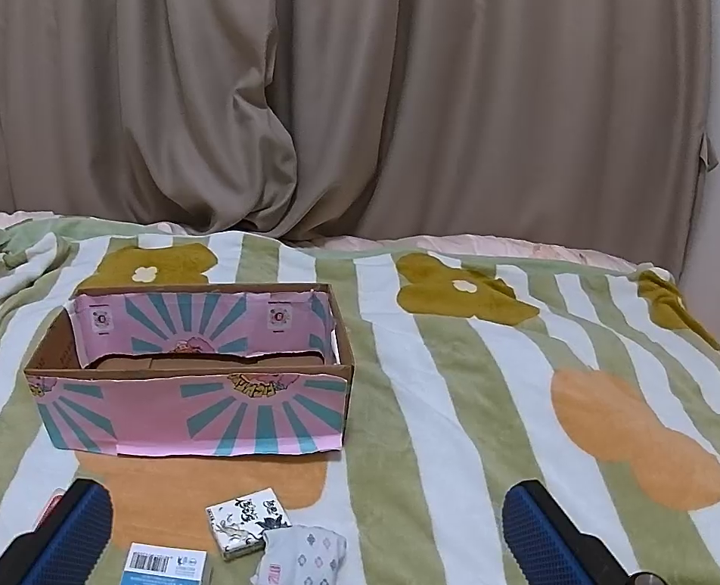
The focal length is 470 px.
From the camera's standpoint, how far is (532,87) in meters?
0.88

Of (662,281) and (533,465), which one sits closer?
(533,465)

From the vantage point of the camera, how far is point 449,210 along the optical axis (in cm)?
100.9

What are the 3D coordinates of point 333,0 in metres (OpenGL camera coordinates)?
(-0.033, 0.570, -0.765)

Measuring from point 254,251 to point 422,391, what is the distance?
45.3 cm

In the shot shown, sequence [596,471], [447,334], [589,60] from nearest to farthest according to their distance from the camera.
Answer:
[596,471] → [447,334] → [589,60]

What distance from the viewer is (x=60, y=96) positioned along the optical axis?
2.664 feet

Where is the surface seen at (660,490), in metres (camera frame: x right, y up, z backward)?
(0.326, -0.193, -0.378)

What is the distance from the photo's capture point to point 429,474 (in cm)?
40.1

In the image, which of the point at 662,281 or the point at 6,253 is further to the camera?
the point at 662,281

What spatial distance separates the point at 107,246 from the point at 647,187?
3.898 ft

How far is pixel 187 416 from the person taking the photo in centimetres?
36.7

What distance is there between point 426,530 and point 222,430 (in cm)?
19.9

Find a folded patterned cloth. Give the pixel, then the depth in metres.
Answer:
[299, 566], 0.278 metres

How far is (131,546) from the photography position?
0.954ft

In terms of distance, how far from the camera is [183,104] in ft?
2.78

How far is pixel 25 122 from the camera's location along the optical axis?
818mm

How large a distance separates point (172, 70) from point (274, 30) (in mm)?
229
